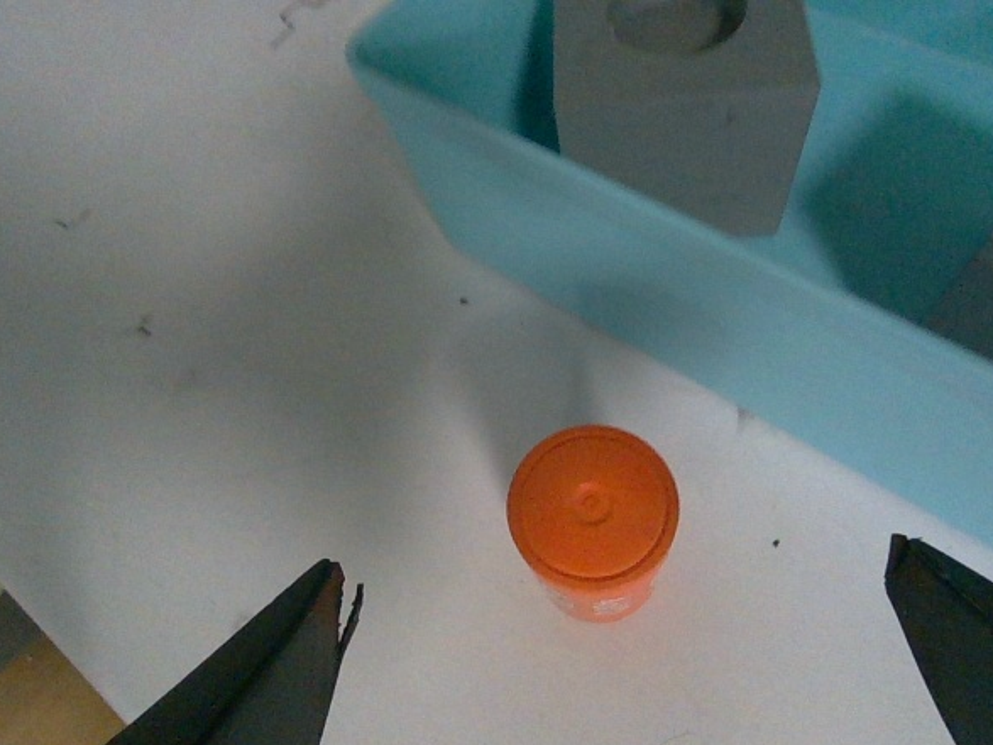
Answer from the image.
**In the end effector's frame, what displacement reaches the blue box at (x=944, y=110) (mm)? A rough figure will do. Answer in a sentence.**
The TCP reaches the blue box after a tool-frame translation of 185 mm right, 36 mm up and 269 mm forward.

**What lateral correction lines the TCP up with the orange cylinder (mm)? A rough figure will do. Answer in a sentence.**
The side offset from the fingertips to the orange cylinder works out to 7 mm right.

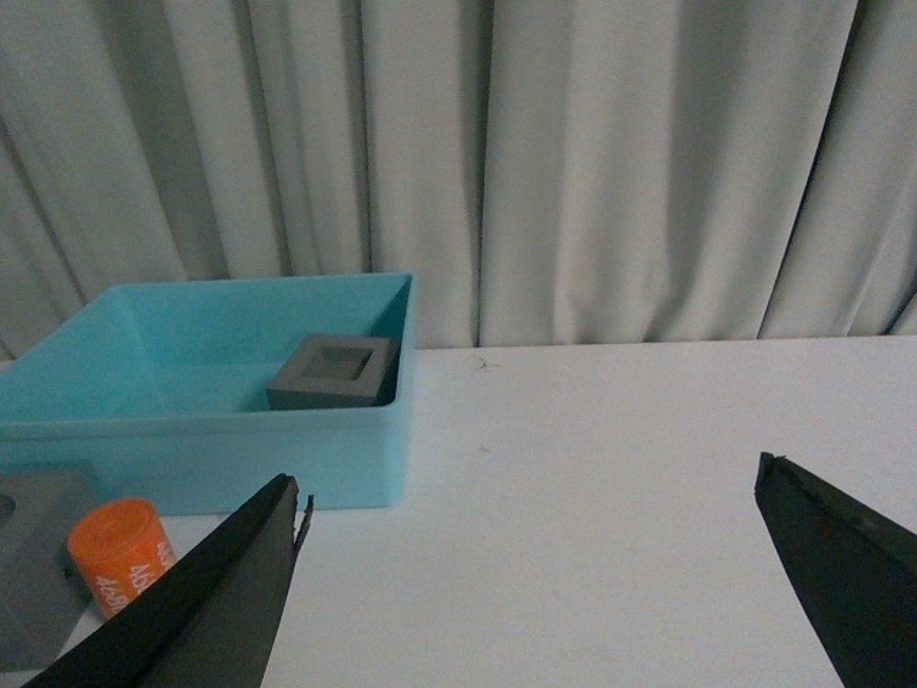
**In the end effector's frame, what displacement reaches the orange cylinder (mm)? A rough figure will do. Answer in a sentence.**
The TCP reaches the orange cylinder after a tool-frame translation of 203 mm left, 189 mm down and 148 mm forward.

